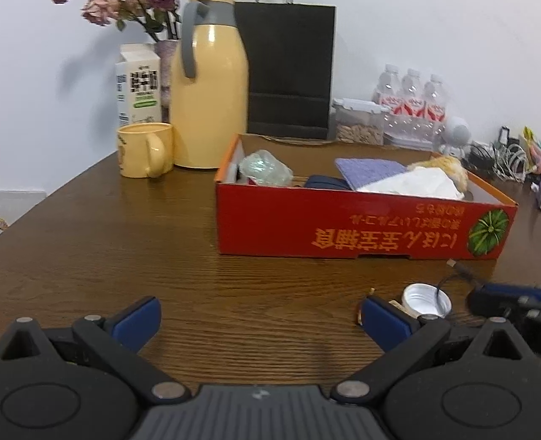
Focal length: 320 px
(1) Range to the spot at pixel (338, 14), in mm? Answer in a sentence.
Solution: The distance between the lens and the spot at pixel (338, 14) is 617 mm.
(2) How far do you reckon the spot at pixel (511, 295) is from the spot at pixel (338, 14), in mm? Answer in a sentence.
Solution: From the spot at pixel (511, 295) to the spot at pixel (338, 14) it is 704 mm.
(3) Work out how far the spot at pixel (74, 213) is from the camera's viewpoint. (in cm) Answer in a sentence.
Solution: The range from the camera to the spot at pixel (74, 213) is 34.9 cm.
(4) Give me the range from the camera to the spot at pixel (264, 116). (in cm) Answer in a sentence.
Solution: The spot at pixel (264, 116) sits 62.5 cm from the camera.
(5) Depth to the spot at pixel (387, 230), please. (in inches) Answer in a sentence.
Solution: The spot at pixel (387, 230) lies at roughly 10.9 in from the camera.
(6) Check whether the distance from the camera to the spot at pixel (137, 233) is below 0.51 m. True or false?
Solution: true
